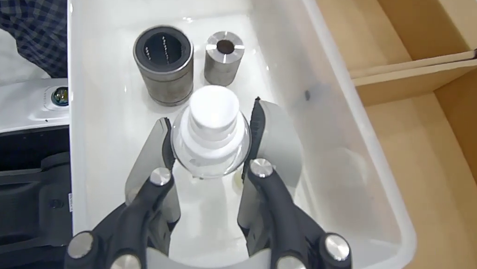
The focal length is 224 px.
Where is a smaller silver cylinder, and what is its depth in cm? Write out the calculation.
Pixel: (222, 61)
Opposite edges: (205, 55), (240, 61)
Span in the image = sqrt((240 - 205)^2 + (61 - 55)^2) = 36 px
True span: about 3.4 cm
Distance = focal length * true span / span in the image = 224 * 3.4 / 36 = 21.2 cm
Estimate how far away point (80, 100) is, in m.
0.143
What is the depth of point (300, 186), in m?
0.227
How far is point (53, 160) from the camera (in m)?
0.538
